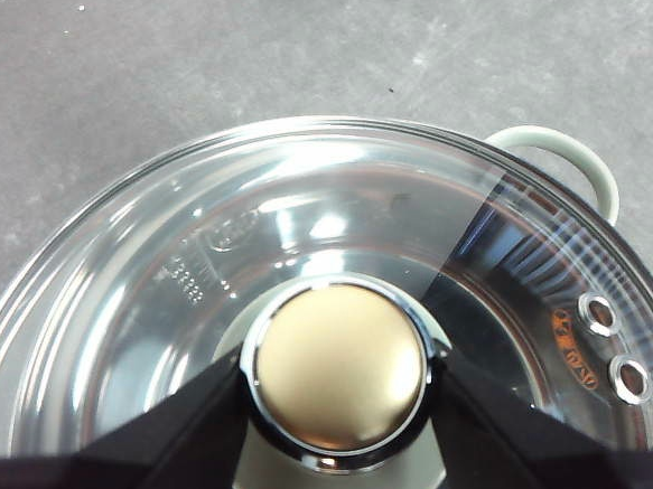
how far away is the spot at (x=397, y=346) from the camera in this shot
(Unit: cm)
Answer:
Around 10.9cm.
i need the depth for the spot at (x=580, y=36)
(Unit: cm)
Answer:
Around 43.1cm.
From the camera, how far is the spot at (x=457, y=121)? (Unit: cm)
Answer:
Around 39.5cm.
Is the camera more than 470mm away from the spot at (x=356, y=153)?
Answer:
No.
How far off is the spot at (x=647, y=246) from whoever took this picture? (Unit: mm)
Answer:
Around 348mm.
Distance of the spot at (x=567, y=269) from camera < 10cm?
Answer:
No.
